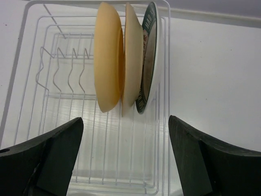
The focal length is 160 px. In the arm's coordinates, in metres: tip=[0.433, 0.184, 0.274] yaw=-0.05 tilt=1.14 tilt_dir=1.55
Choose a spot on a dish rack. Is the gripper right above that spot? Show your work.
Dish rack: pixel (61, 106)
Spot straight below the gripper: (136, 134)
Error right in the picture ≈ -0.189 m
Error up in the picture ≈ 0.072 m
Picture right, in the arm's axes = (cos(yaw), sin(yaw)) = (cos(-0.05), sin(-0.05)) = (0.999, -0.050)
Picture up, in the arm's axes = (-sin(yaw), cos(yaw)) = (0.050, 0.999)
Move = error right × picture right + error up × picture up = -0.189 × (0.999, -0.050) + 0.072 × (0.050, 0.999) = (-0.185, 0.081) m
Goal = tip + move = (0.433, 0.184) + (-0.185, 0.081) = (0.248, 0.265) m
Distance to move = √((-0.185)² + 0.081²) = 0.202 m
Lined up (within 0.02 m)? 0.202 ≥ 0.02, so no
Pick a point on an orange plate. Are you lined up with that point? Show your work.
Orange plate: pixel (108, 61)
Spot straight below the gripper: (136, 134)
Error right in the picture ≈ -0.028 m
Error up in the picture ≈ 0.084 m
Picture right, in the arm's axes = (cos(yaw), sin(yaw)) = (cos(-0.05), sin(-0.05)) = (0.999, -0.050)
Picture up, in the arm's axes = (-sin(yaw), cos(yaw)) = (0.050, 0.999)
Move = error right × picture right + error up × picture up = -0.028 × (0.999, -0.050) + 0.084 × (0.050, 0.999) = (-0.024, 0.085) m
Goal = tip + move = (0.433, 0.184) + (-0.024, 0.085) = (0.409, 0.269) m
Distance to move = √((-0.024)² + 0.085²) = 0.088 m
Lined up (within 0.02 m)? 0.088 ≥ 0.02, so no
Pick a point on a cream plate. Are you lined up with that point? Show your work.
Cream plate: pixel (132, 61)
Spot straight below the gripper: (136, 134)
Error right in the picture ≈ 0.005 m (as if seen from straight overhead; perspective puts the point's pixel left of the landing spot)
Error up in the picture ≈ 0.082 m
Picture right, in the arm's axes = (cos(yaw), sin(yaw)) = (cos(-0.05), sin(-0.05)) = (0.999, -0.050)
Picture up, in the arm's axes = (-sin(yaw), cos(yaw)) = (0.050, 0.999)
Move = error right × picture right + error up × picture up = 0.005 × (0.999, -0.050) + 0.082 × (0.050, 0.999) = (0.009, 0.082) m
Goal = tip + move = (0.433, 0.184) + (0.009, 0.082) = (0.442, 0.266) m
Distance to move = √(0.009² + 0.082²) = 0.082 m
Lined up (within 0.02 m)? 0.082 ≥ 0.02, so no
